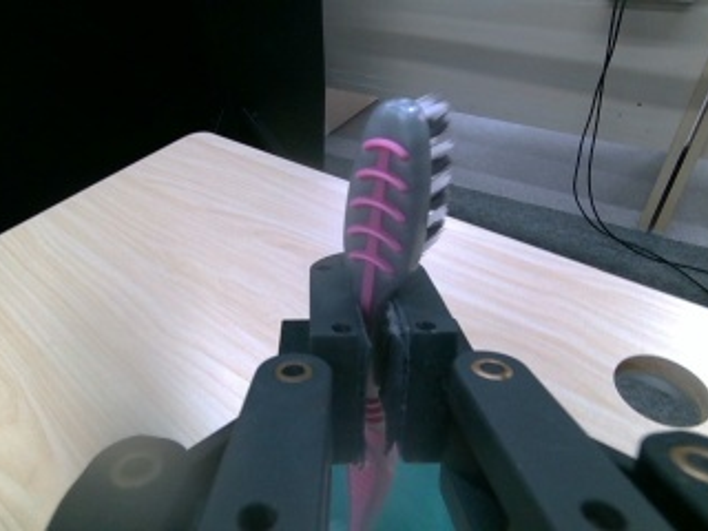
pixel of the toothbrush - (x=392, y=204)
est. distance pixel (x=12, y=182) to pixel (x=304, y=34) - 80.3 centimetres
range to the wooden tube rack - No wooden tube rack in this image
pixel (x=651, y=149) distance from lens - 128.1 centimetres
